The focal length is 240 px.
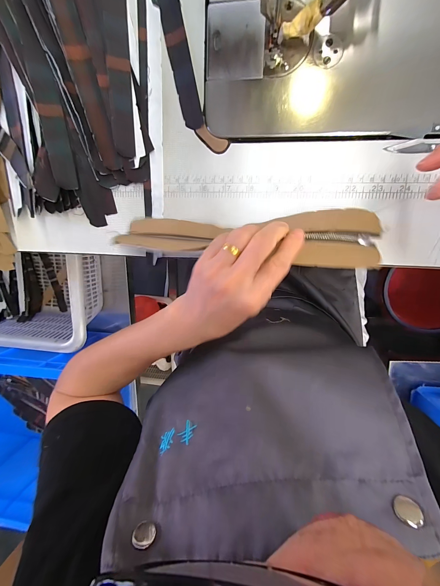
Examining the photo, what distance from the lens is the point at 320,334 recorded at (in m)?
0.29

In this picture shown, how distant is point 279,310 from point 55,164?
0.32 m

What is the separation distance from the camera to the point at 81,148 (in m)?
0.26

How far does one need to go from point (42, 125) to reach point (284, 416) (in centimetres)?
35.8

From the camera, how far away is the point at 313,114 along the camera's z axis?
0.33 m

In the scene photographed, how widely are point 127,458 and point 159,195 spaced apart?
26.3 cm

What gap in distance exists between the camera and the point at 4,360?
0.47 m

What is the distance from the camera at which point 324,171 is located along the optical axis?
0.24m

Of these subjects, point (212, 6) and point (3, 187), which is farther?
point (3, 187)

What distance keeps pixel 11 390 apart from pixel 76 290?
0.38 m

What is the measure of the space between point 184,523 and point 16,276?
0.61 metres

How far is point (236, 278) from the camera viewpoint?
0.18 m

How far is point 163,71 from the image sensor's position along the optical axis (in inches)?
9.60

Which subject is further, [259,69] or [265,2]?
[259,69]

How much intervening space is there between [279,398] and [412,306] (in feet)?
3.12

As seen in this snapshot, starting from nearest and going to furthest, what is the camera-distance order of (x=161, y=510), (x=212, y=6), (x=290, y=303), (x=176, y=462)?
(x=161, y=510)
(x=176, y=462)
(x=212, y=6)
(x=290, y=303)

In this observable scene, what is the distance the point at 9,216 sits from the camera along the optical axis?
0.29 metres

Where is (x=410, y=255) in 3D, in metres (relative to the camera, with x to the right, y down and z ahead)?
(0.197, -0.039, 0.247)

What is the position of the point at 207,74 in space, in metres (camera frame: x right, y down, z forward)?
(-0.013, -0.219, 0.240)

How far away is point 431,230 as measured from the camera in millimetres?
239

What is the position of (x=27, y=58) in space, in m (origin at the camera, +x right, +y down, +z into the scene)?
(-0.187, -0.228, 0.231)

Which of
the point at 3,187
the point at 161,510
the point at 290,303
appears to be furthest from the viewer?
the point at 290,303

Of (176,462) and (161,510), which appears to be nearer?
(161,510)
